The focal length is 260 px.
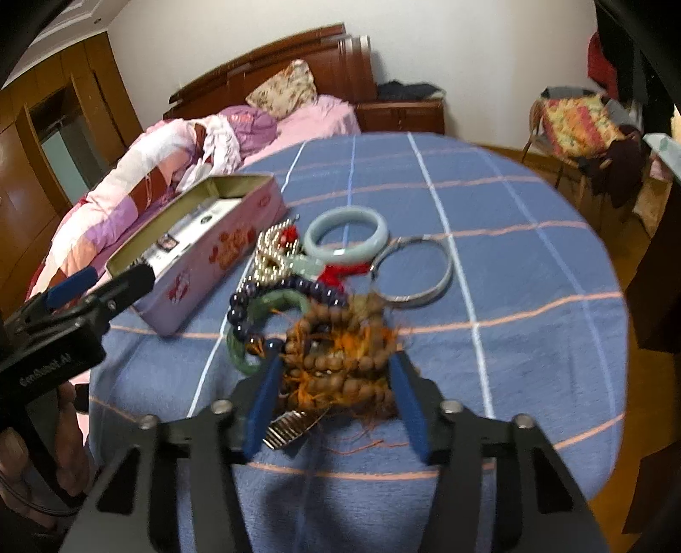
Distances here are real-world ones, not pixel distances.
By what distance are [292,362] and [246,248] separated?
0.171 metres

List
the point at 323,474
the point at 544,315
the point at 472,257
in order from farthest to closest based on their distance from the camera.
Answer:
the point at 472,257
the point at 544,315
the point at 323,474

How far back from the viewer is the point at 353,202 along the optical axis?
0.268 metres

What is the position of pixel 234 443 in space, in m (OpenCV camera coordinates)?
(-0.028, 0.044, 0.062)

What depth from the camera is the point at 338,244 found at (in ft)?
0.754

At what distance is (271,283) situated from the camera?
0.186 metres

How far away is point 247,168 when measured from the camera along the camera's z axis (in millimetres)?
412

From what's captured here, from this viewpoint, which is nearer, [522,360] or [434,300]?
[522,360]

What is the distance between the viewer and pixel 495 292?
157mm

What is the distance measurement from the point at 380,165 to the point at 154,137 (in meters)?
0.952

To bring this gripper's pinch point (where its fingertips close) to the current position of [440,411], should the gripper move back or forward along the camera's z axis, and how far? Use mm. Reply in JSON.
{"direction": "back", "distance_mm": 58}

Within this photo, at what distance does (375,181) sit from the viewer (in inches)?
11.29

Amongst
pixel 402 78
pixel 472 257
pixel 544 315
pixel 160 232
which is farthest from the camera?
pixel 402 78

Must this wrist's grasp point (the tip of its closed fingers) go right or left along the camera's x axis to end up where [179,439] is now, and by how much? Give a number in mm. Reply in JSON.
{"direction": "left", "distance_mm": 48}

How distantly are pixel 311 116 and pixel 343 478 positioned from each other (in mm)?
1579

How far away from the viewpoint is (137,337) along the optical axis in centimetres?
20.6

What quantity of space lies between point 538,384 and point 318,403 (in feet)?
0.403

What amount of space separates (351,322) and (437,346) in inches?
2.28

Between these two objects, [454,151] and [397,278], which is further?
[454,151]

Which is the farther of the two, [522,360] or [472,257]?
[472,257]

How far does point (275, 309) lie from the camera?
0.193m

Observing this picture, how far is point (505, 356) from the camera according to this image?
0.127m

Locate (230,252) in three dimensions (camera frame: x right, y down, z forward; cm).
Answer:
(-9.9, -3.8, 24.0)

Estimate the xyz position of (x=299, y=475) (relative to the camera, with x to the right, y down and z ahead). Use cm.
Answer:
(-1.7, 9.7, 11.1)

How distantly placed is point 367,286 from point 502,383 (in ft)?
0.379

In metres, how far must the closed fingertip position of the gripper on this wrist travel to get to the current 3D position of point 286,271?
0.085

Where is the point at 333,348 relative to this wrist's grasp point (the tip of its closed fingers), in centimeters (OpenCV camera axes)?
(0.0, -0.7, 0.4)
